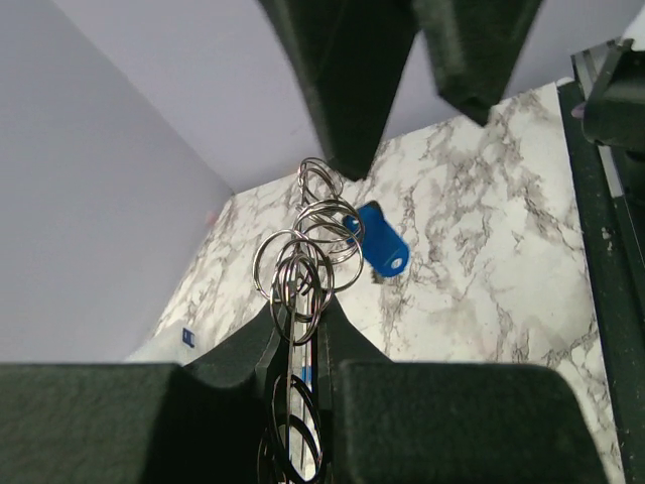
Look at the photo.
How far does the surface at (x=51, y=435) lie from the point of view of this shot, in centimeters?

3.0cm

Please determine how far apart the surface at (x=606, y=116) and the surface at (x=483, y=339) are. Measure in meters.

0.217m

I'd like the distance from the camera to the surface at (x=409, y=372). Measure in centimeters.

3.3cm

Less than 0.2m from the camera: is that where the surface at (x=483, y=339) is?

no

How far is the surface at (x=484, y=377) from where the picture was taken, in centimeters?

3.3cm

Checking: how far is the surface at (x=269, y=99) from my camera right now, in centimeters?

76.5cm

